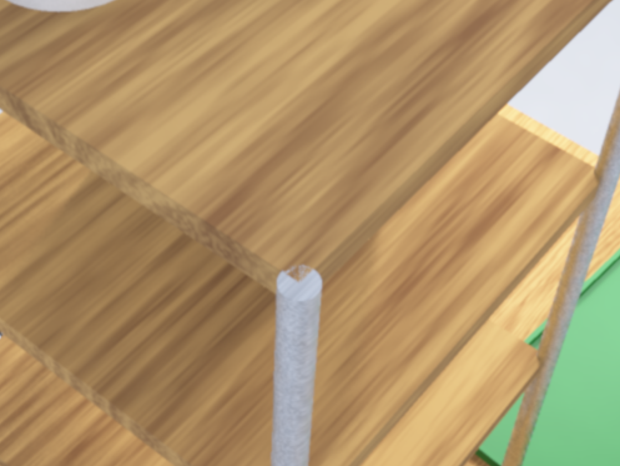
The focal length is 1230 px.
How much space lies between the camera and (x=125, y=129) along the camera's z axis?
410 mm

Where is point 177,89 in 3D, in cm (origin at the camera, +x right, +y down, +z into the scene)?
(-4.6, -5.0, 42.3)

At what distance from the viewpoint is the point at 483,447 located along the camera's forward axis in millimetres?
917

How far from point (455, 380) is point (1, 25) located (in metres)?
0.41

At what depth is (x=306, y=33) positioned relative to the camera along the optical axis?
0.45 m

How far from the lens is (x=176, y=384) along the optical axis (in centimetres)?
54.4

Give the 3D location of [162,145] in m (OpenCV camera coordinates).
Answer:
(-0.049, -0.029, 0.406)

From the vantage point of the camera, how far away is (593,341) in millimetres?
993

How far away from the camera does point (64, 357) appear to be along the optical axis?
551 mm

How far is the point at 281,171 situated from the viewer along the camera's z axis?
15.76 inches

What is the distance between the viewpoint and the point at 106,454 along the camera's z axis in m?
0.71

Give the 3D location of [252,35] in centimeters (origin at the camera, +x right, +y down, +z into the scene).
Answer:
(-2.1, -7.1, 44.3)

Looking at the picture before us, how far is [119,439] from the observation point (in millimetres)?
717
